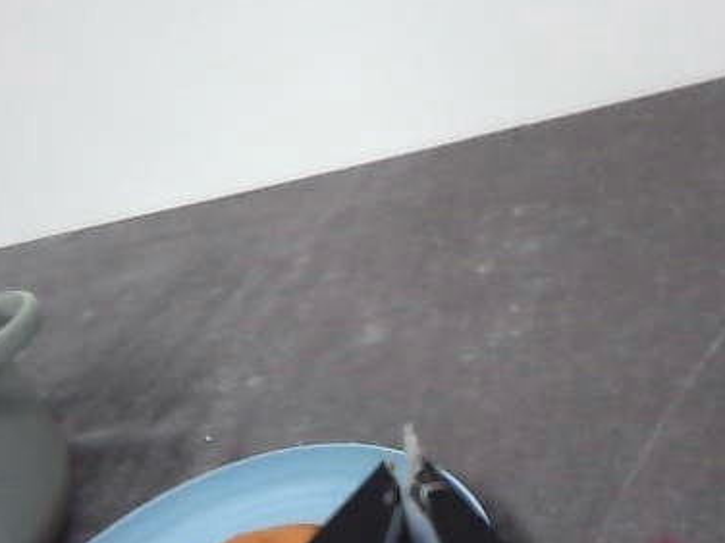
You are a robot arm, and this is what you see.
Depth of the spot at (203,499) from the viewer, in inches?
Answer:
15.1
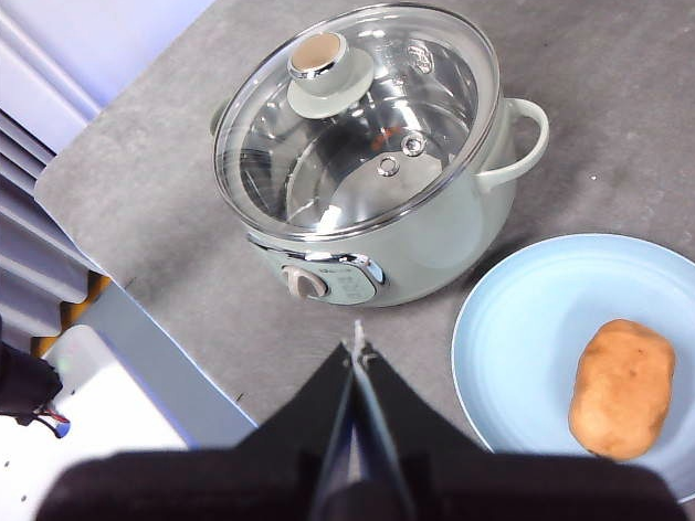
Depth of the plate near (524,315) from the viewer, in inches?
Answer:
15.7
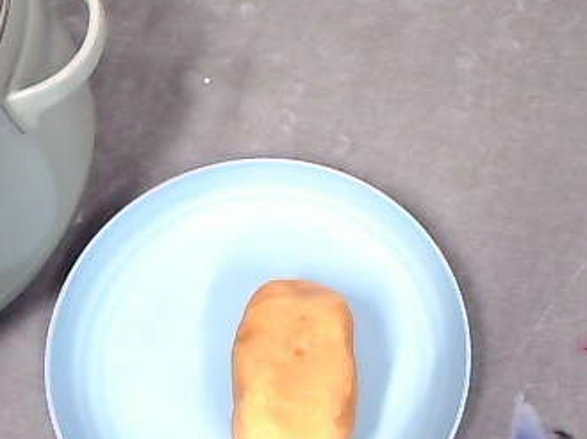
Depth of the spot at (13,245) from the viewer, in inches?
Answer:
14.4
